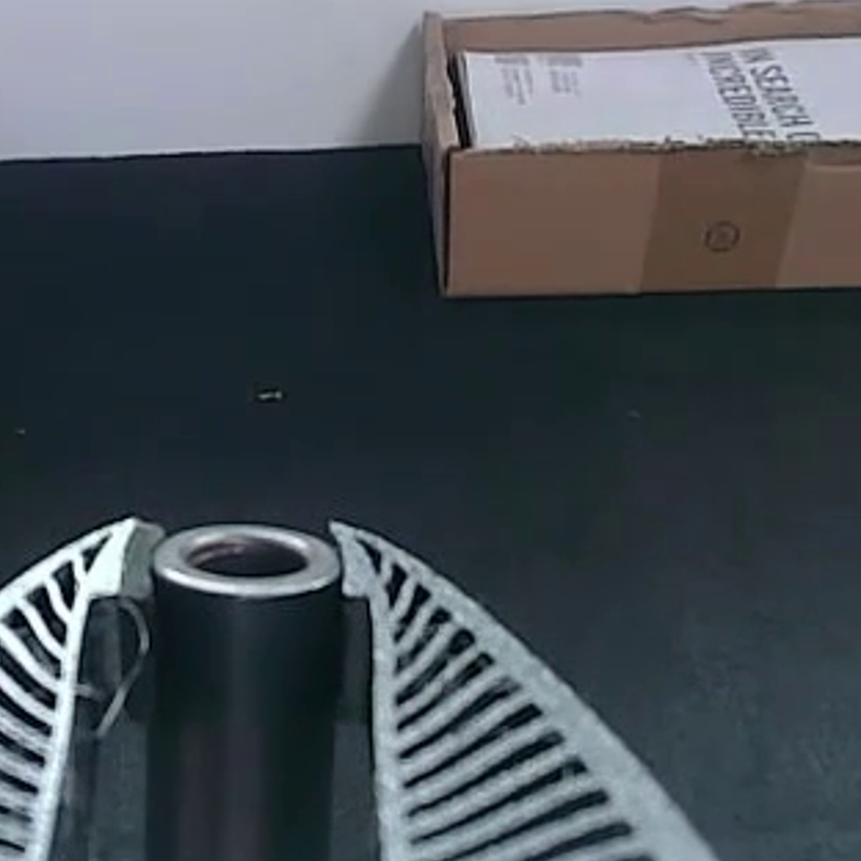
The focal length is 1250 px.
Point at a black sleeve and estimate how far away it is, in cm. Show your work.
Position in the image: (244, 732)
Opposite edges: (147, 725), (335, 736)
Apparent size = √((335 - 147)² + (736 - 725)²) = 188 px
Real size ≈ 1.9 cm
Depth = focal length · real size / apparent size = 1250 · 1.9 / 188 = 12.6 cm
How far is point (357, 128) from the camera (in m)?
0.49
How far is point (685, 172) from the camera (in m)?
0.38
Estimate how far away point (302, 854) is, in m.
0.13
